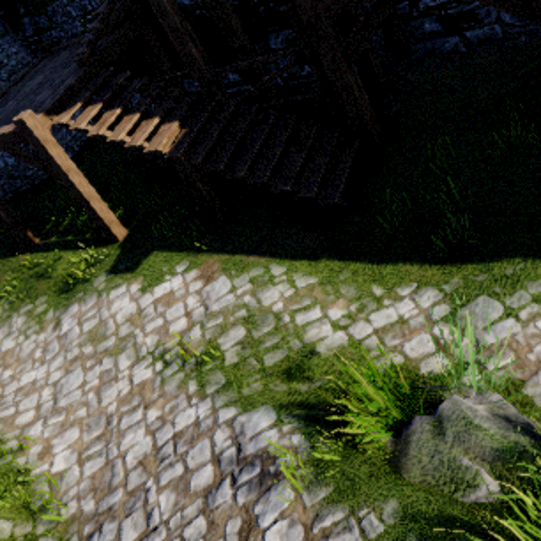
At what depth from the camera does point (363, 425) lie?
5.83 m

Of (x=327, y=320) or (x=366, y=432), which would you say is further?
(x=327, y=320)

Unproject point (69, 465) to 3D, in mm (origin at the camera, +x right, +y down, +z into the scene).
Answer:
(-2740, 2542, 8061)

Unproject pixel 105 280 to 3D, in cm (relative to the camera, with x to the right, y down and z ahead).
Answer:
(-313, 12, 1060)

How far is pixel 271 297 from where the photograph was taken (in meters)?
8.44

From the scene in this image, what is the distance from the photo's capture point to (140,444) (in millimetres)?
7620

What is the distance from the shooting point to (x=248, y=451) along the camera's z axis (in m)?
6.37

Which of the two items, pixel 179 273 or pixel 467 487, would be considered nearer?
pixel 467 487

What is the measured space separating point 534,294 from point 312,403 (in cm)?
274

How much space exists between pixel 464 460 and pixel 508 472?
1.06 ft

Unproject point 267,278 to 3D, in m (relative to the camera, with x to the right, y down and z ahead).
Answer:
(-0.07, 0.05, 8.75)

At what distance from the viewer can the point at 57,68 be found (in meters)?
11.6

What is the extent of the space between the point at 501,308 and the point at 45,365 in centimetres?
730

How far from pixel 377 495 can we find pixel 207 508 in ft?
6.32

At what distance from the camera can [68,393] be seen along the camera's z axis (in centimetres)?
911

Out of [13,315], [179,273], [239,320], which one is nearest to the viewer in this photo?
[239,320]

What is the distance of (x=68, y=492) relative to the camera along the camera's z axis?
778 centimetres

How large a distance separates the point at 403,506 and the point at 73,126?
25.6 ft

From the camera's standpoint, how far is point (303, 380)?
23.8 ft

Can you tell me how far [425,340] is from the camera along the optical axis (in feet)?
22.8

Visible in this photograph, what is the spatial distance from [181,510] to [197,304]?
3.24 metres

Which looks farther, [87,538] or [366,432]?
[87,538]

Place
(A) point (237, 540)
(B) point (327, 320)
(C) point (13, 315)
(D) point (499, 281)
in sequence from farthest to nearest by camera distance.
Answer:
(C) point (13, 315)
(B) point (327, 320)
(D) point (499, 281)
(A) point (237, 540)
